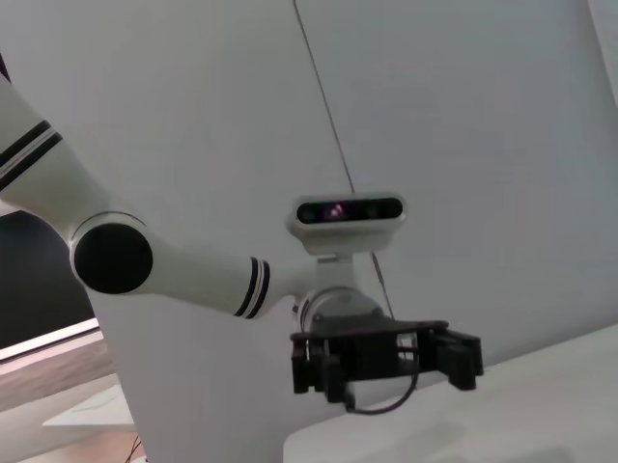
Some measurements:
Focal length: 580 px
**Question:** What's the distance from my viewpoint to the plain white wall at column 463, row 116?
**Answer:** About 761 millimeters

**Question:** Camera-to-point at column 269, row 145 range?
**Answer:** About 745 millimeters

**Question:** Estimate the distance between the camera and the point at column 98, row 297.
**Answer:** About 759 millimeters

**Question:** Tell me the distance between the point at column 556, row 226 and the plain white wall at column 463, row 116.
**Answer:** About 194 millimeters

